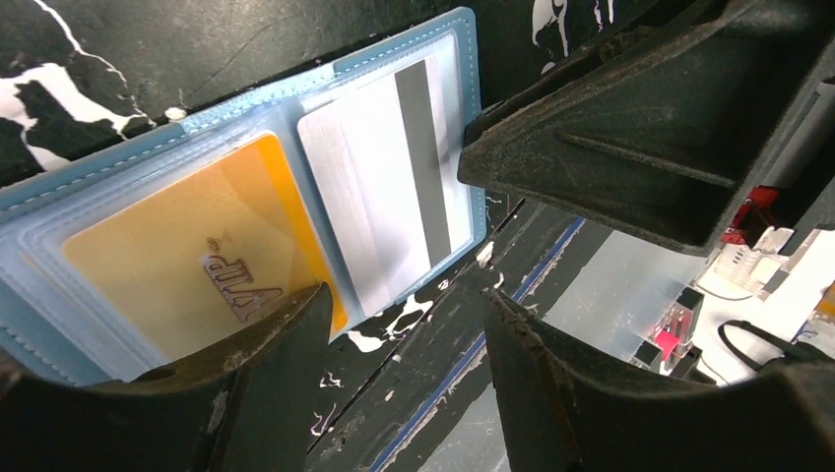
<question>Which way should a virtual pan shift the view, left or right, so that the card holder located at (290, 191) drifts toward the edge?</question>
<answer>Right.</answer>
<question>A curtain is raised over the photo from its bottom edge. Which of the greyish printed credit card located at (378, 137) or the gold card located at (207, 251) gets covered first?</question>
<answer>The gold card.</answer>
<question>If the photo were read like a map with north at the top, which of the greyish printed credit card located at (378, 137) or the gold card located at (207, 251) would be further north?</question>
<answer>The greyish printed credit card.</answer>
